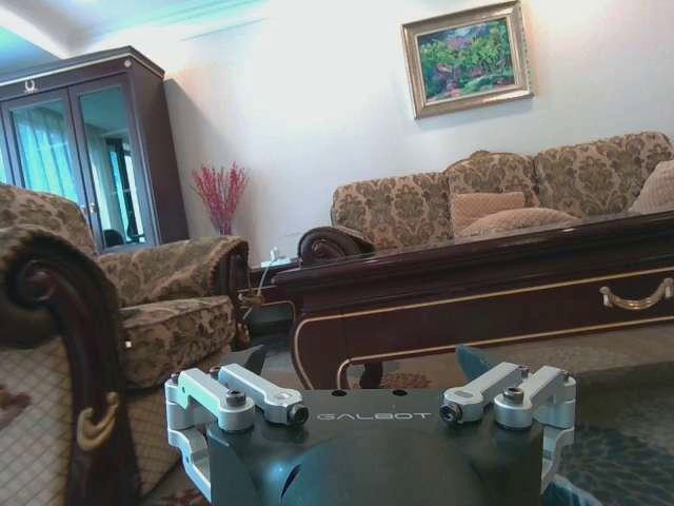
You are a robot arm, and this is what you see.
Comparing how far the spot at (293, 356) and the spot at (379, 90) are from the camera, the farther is the spot at (379, 90).
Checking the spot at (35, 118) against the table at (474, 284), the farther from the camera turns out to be the spot at (35, 118).
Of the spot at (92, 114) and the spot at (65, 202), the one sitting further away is the spot at (92, 114).
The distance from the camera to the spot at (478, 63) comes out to 2.87 metres.
